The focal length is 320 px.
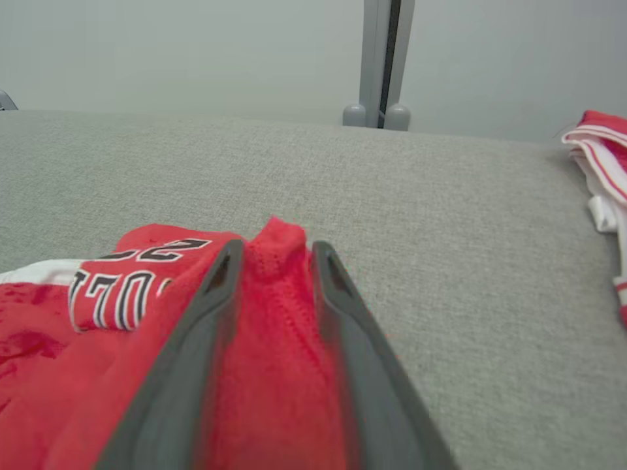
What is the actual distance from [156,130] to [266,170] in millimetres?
152

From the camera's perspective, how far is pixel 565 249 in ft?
0.60

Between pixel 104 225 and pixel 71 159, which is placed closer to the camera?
pixel 104 225

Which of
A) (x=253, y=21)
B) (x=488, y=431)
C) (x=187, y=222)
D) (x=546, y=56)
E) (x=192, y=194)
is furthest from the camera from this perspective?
(x=253, y=21)

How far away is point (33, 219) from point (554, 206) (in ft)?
1.14

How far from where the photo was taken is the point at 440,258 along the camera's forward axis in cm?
17.8

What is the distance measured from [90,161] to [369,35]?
41.5cm

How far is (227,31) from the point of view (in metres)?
0.51

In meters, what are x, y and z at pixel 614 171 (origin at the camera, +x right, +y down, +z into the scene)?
(0.188, -0.040, 0.211)

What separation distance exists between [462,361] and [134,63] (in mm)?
731

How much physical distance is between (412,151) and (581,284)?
0.14m

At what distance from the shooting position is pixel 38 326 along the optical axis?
0.421 feet

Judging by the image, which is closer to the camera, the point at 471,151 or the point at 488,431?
the point at 488,431

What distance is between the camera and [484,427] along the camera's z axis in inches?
4.89

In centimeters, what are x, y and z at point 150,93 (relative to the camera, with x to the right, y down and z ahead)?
(-34.0, -29.9, 63.5)

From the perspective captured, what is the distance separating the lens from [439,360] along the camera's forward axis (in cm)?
14.0

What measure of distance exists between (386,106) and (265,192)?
1.345ft

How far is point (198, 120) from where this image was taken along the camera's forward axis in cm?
32.8

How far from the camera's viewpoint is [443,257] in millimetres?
178

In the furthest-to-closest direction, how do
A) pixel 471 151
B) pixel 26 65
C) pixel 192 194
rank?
1. pixel 26 65
2. pixel 471 151
3. pixel 192 194

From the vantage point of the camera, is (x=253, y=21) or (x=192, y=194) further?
(x=253, y=21)

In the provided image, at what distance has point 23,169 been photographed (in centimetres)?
25.9

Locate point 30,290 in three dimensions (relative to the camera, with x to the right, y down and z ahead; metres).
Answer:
(-0.131, 0.026, 0.135)
